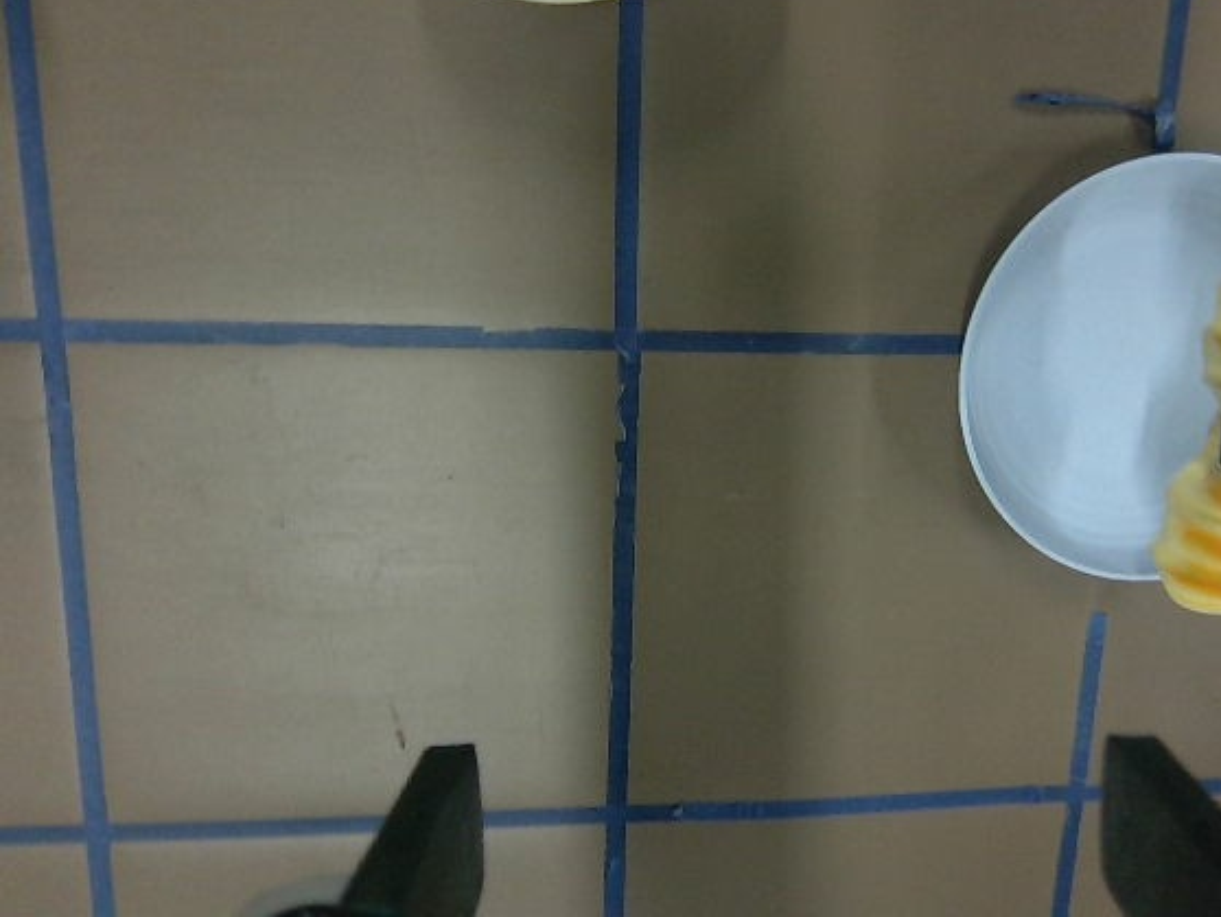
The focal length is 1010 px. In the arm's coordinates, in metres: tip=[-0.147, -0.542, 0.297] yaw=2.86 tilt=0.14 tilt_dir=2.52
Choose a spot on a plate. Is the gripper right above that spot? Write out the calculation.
Plate: pixel (1086, 403)
Spot straight below the gripper: (647, 417)
Offset right in the picture ≈ 0.210 m
Offset up in the picture ≈ -0.003 m
Picture right, in the arm's axes = (cos(yaw), sin(yaw)) = (cos(2.86), sin(2.86)) = (-0.961, 0.278)
Picture up, in the arm's axes = (-sin(yaw), cos(yaw)) = (-0.278, -0.961)
Move = offset right · picture right + offset up · picture up = 0.210 · (-0.961, 0.278) + (-0.003) · (-0.278, -0.961) = (-0.201, 0.061) m
Target = tip + move = (-0.147, -0.542) + (-0.201, 0.061) = (-0.348, -0.481) m
Length of the move = √((-0.201)² + 0.061²) = 0.210 m
Lined up (within 0.02 m)? 0.210 ≥ 0.02, so no
